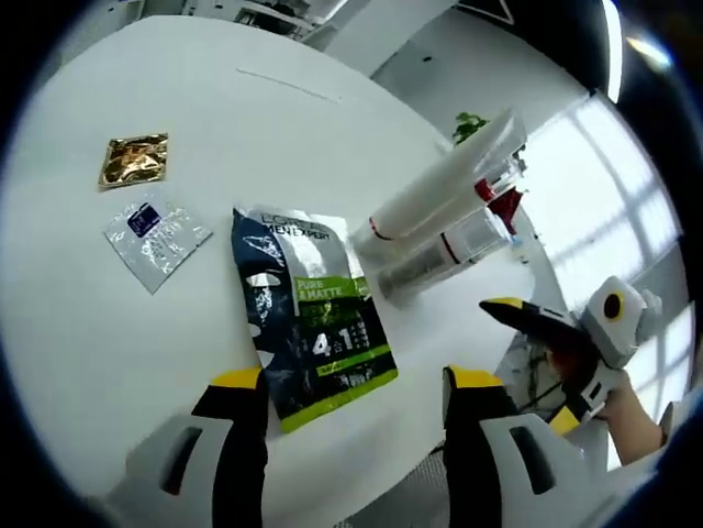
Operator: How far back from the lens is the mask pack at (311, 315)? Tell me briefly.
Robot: The distance from the camera to the mask pack at (311, 315) is 16.2 centimetres.
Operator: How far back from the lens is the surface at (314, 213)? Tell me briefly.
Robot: The distance from the camera to the surface at (314, 213) is 21.7 centimetres.
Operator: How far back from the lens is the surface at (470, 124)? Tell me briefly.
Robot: The distance from the camera to the surface at (470, 124) is 75.6 centimetres.
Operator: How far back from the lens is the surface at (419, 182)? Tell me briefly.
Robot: The distance from the camera to the surface at (419, 182) is 16.9 centimetres.
